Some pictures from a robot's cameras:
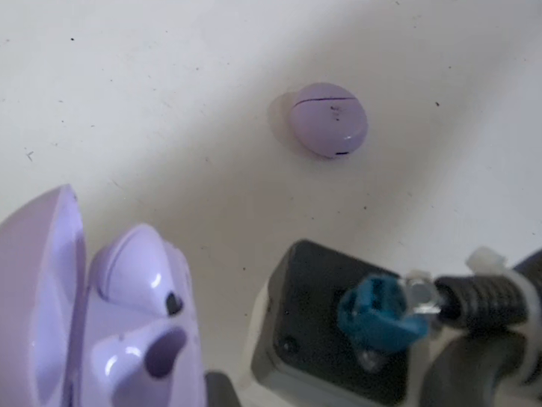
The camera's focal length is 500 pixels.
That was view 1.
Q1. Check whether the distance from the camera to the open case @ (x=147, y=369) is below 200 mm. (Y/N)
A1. Y

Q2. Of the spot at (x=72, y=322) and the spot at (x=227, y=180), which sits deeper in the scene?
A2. the spot at (x=227, y=180)

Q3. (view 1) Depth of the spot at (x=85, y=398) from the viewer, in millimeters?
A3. 77 mm

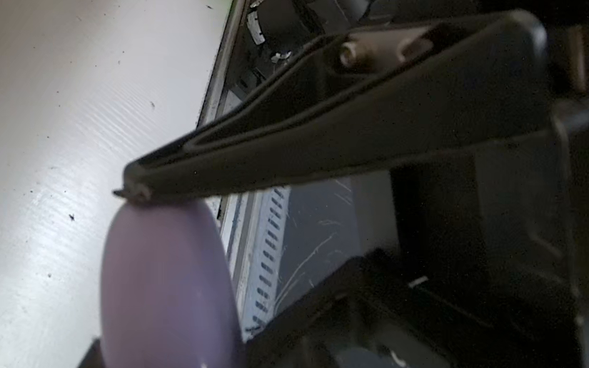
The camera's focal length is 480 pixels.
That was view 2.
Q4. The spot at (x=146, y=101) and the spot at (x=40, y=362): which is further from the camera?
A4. the spot at (x=146, y=101)

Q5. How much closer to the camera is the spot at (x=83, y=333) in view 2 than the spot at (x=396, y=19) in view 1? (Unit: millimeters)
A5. 126 mm

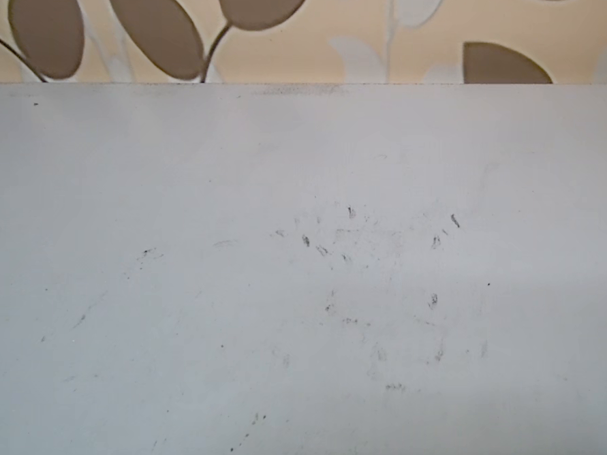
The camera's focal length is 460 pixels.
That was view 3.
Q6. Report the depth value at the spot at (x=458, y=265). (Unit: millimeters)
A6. 264 mm

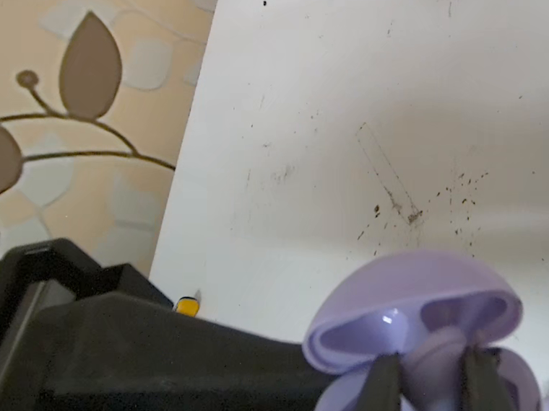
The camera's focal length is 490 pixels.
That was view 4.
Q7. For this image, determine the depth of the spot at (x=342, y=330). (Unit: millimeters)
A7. 113 mm

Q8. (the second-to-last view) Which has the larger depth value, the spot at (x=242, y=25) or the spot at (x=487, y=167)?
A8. the spot at (x=242, y=25)

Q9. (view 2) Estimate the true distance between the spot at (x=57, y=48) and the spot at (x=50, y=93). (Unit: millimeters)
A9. 35 mm

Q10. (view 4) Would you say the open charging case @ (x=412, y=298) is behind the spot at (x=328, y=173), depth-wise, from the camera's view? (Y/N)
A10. N

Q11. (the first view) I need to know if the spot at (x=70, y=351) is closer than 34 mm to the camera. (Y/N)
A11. N

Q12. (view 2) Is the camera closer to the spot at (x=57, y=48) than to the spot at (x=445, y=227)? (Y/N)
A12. N

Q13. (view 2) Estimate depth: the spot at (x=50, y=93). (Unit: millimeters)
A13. 311 mm

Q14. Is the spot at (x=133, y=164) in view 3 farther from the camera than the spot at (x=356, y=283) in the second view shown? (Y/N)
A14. Y

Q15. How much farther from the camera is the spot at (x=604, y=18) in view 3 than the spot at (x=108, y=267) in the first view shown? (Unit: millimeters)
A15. 303 mm

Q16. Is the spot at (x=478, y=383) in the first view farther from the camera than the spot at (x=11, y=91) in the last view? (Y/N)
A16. N

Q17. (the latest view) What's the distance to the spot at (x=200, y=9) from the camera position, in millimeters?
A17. 665 mm

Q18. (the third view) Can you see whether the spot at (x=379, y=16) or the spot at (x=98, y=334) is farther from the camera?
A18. the spot at (x=379, y=16)

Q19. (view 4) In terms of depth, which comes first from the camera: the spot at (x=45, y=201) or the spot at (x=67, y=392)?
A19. the spot at (x=67, y=392)

